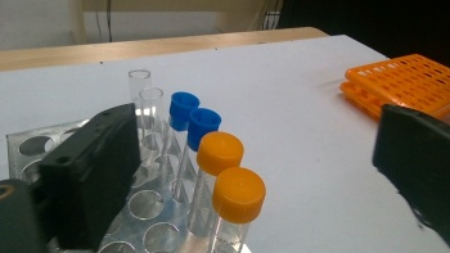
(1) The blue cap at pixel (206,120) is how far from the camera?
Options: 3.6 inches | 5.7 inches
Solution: 5.7 inches
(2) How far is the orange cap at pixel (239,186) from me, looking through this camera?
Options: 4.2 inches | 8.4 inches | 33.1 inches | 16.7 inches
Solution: 4.2 inches
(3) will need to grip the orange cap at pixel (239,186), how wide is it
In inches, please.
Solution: 0.7 inches
